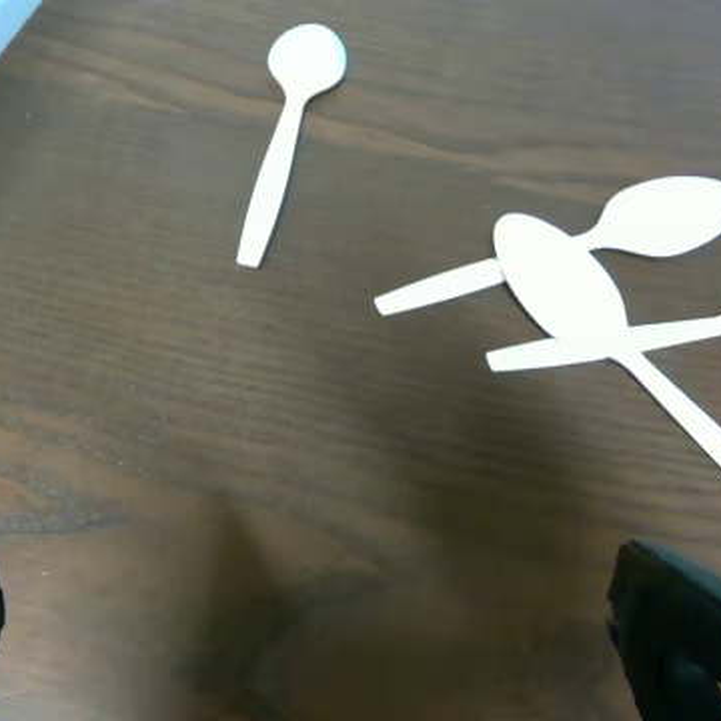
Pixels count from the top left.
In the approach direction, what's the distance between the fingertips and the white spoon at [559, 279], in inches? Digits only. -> 7.0
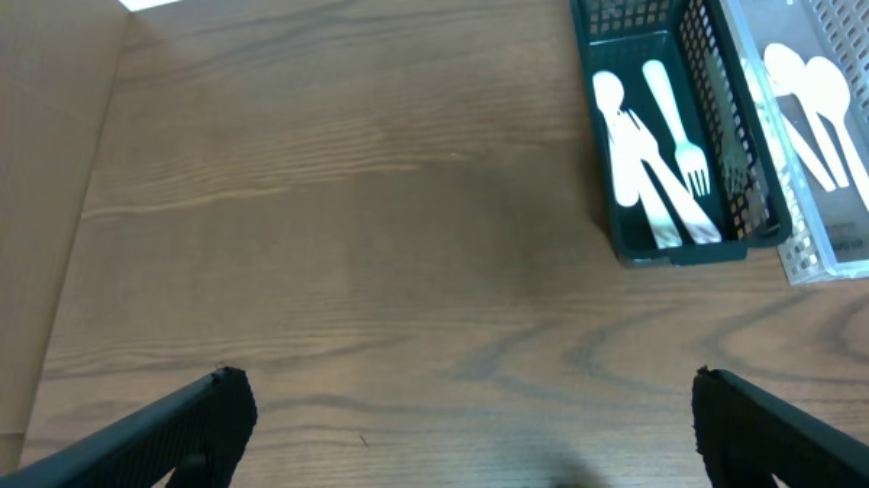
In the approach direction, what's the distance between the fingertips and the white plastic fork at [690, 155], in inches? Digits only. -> 14.4
